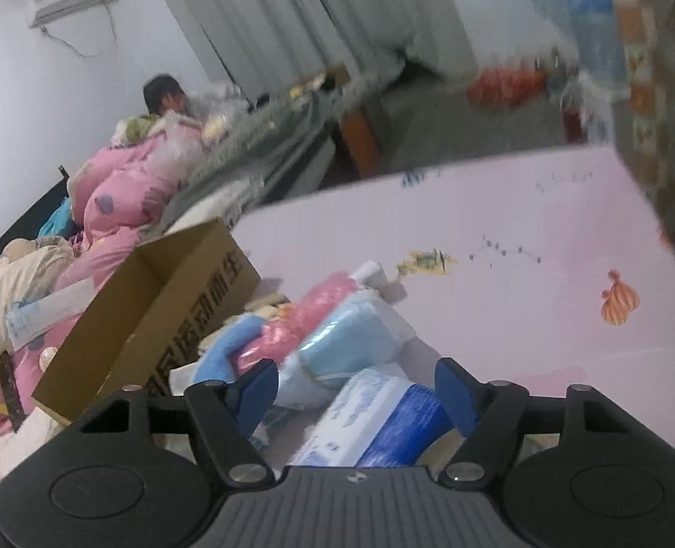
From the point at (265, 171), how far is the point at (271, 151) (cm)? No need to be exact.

Close to 8 centimeters.

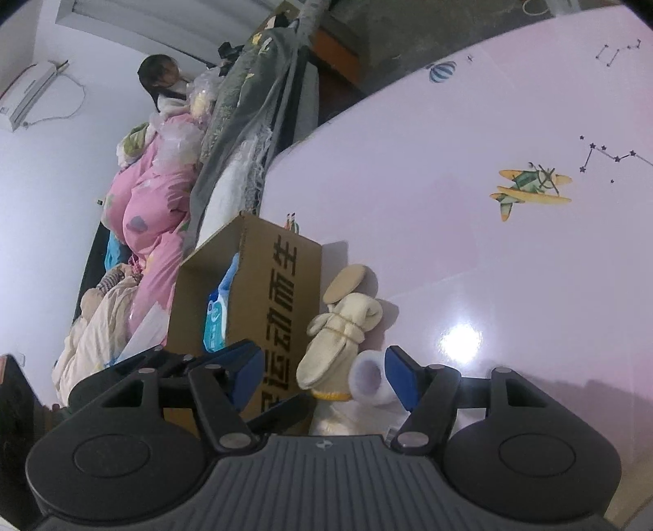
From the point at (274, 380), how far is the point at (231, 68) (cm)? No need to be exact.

Close to 96 centimeters.

